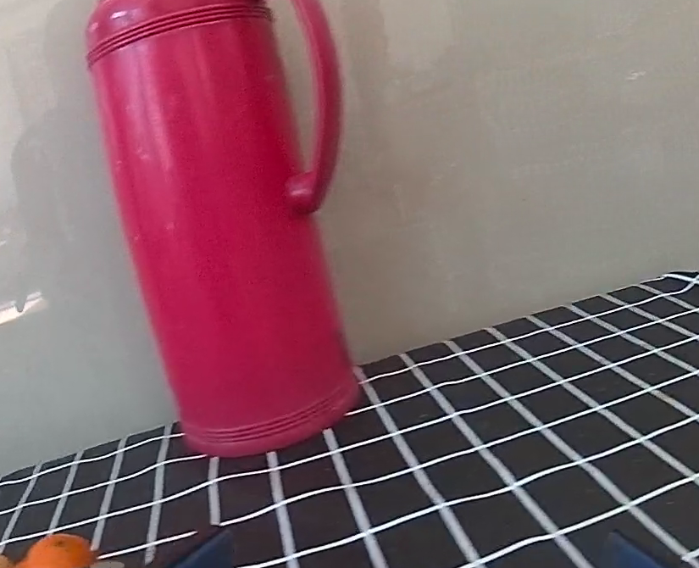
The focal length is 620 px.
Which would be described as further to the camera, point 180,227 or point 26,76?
point 26,76

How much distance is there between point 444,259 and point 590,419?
226 mm

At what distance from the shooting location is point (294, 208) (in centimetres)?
39.8

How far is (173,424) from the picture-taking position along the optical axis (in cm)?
48.2

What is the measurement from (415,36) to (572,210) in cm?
21.2

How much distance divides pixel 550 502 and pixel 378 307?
0.920 ft

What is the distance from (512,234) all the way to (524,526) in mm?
328

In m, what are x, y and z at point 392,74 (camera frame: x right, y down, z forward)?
(0.032, -0.176, 0.506)

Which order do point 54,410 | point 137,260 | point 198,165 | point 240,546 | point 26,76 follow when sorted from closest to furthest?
point 240,546
point 198,165
point 137,260
point 26,76
point 54,410

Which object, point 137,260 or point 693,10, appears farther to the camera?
point 693,10

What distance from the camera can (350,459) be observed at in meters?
0.368

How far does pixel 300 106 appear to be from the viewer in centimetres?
46.9

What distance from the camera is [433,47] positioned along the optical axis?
1.667ft

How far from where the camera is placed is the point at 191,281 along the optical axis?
1.289 ft

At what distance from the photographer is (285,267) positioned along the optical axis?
40.0 cm

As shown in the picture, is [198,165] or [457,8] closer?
[198,165]

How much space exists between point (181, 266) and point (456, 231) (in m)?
0.247

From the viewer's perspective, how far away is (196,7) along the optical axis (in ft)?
1.165

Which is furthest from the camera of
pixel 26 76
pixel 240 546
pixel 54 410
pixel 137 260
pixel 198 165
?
pixel 54 410

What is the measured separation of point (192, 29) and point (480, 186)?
28.4 cm

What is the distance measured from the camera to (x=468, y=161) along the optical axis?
530mm

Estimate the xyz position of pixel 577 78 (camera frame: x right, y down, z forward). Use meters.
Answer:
(0.202, -0.196, 0.534)

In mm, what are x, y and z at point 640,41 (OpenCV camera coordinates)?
(272, -247, 539)
